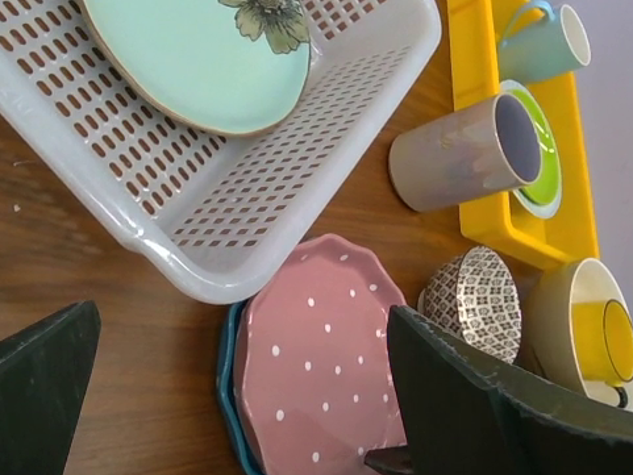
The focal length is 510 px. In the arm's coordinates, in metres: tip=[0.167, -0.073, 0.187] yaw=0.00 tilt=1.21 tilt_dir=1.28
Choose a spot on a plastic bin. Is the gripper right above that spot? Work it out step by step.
Plastic bin: pixel (215, 209)
Going straight down, the gripper lands at: (54, 341)
Gap right in the image ~ 0.079 m
Gap up in the image ~ 0.083 m
Image right, in the arm's axes = (cos(yaw), sin(yaw)) = (cos(0.00), sin(0.00)) = (1.000, 0.000)
Image up, in the arm's axes = (-sin(yaw), cos(yaw)) = (0.000, 1.000)
Move = gap right * image right + gap up * image up = 0.079 * (1.000, 0.000) + 0.083 * (0.000, 1.000) = (0.079, 0.083) m
Target = tip + move = (0.167, -0.073) + (0.079, 0.083) = (0.246, 0.010) m
Distance to move = sqrt(0.079**2 + 0.083**2) = 0.115 m
Lined up (within 0.02 m)? 0.115 >= 0.02, so no
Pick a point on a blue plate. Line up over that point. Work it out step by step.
Blue plate: pixel (232, 321)
Going straight down, the gripper lands at: (54, 341)
Gap right in the image ~ 0.104 m
Gap up in the image ~ 0.016 m
Image right, in the arm's axes = (cos(yaw), sin(yaw)) = (cos(0.00), sin(0.00)) = (1.000, 0.000)
Image up, in the arm's axes = (-sin(yaw), cos(yaw)) = (0.000, 1.000)
Move = gap right * image right + gap up * image up = 0.104 * (1.000, 0.000) + 0.016 * (0.000, 1.000) = (0.104, 0.016) m
Target = tip + move = (0.167, -0.073) + (0.104, 0.016) = (0.271, -0.057) m
Distance to move = sqrt(0.104**2 + 0.016**2) = 0.105 m
Lined up before moving (within 0.02 m)? 0.105 >= 0.02, so no
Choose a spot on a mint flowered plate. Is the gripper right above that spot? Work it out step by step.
Mint flowered plate: pixel (191, 7)
Going straight down, the gripper lands at: (54, 341)
Gap right in the image ~ 0.067 m
Gap up in the image ~ 0.246 m
Image right, in the arm's axes = (cos(yaw), sin(yaw)) = (cos(0.00), sin(0.00)) = (1.000, 0.000)
Image up, in the arm's axes = (-sin(yaw), cos(yaw)) = (0.000, 1.000)
Move = gap right * image right + gap up * image up = 0.067 * (1.000, 0.000) + 0.246 * (0.000, 1.000) = (0.067, 0.246) m
Target = tip + move = (0.167, -0.073) + (0.067, 0.246) = (0.234, 0.173) m
Distance to move = sqrt(0.067**2 + 0.246**2) = 0.255 m
Lined up (within 0.02 m)? 0.255 >= 0.02, so no
